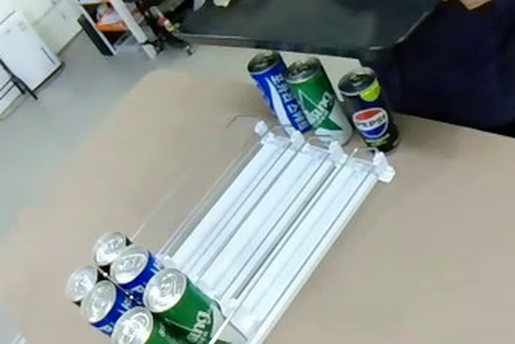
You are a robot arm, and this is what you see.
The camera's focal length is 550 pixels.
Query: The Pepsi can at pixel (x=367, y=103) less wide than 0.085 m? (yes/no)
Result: yes
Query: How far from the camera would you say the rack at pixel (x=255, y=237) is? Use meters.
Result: about 0.724 m
